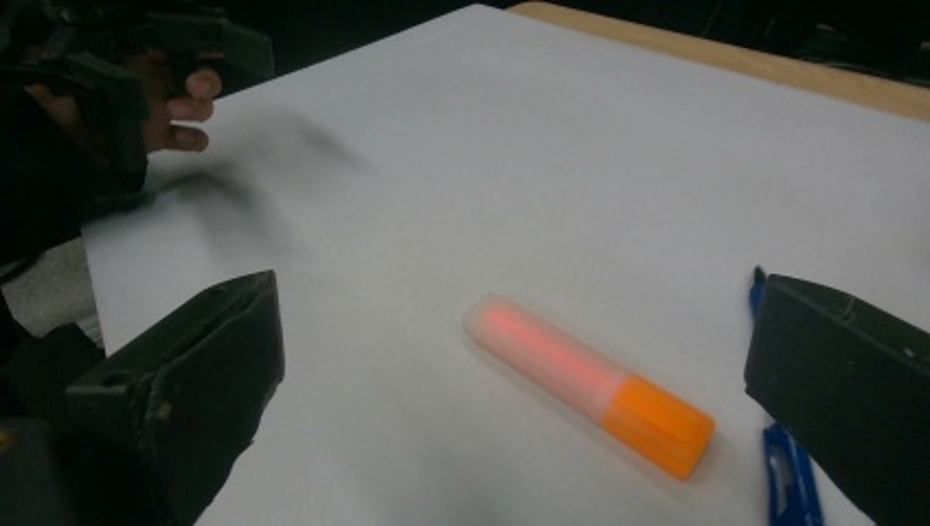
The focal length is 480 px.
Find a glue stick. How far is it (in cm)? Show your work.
Position in the image: (641, 413)
Endpoints: (479, 307), (700, 451)
Size in the image = √((700 - 479)² + (451 - 307)²) = 264 px
Actual size ≈ 11.2 cm
Depth = focal length × actual size / size in the image = 480 × 11.2 / 264 = 20.4 cm
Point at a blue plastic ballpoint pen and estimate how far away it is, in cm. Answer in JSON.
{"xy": [792, 498], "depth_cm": 17.0}
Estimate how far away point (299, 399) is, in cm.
22.8
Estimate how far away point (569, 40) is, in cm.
50.5
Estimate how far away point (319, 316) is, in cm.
26.5
